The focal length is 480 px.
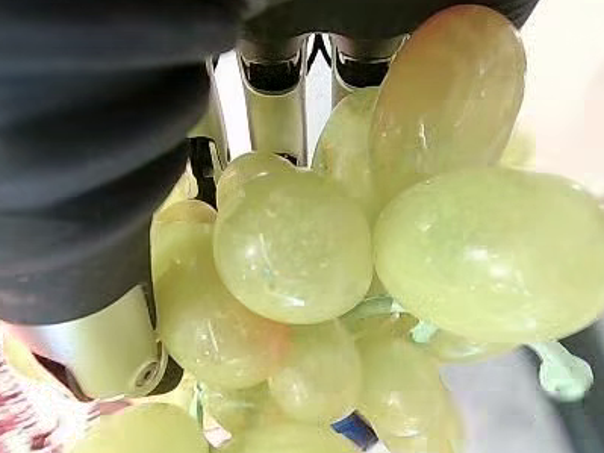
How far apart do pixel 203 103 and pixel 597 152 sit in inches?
12.79

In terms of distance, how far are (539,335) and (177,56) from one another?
0.190ft

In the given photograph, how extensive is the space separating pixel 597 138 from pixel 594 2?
7.9cm

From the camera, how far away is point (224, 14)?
5.9cm

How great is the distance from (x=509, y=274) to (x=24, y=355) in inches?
2.82

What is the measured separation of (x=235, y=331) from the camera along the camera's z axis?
0.08 metres

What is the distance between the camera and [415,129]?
0.07 meters

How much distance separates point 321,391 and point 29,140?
56mm

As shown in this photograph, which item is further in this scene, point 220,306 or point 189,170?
point 189,170

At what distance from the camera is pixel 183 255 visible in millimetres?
83

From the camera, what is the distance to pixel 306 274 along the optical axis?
2.66 inches

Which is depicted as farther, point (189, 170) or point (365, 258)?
point (189, 170)

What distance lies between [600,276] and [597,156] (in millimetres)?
301

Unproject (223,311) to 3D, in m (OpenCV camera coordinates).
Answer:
(-0.013, 0.014, 0.076)

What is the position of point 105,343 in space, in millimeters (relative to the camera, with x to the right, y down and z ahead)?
(-29, 17, 71)

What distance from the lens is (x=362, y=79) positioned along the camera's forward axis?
0.390 feet

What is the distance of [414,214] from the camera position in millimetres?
68

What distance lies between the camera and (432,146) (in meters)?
0.07

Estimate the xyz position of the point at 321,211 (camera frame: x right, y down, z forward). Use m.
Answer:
(0.003, -0.002, 0.069)

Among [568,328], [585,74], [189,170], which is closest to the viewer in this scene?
[568,328]

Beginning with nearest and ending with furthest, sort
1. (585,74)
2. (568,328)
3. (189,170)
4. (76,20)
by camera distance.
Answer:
1. (76,20)
2. (568,328)
3. (189,170)
4. (585,74)

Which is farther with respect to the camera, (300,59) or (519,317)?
(300,59)

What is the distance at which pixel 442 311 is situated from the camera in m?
0.07
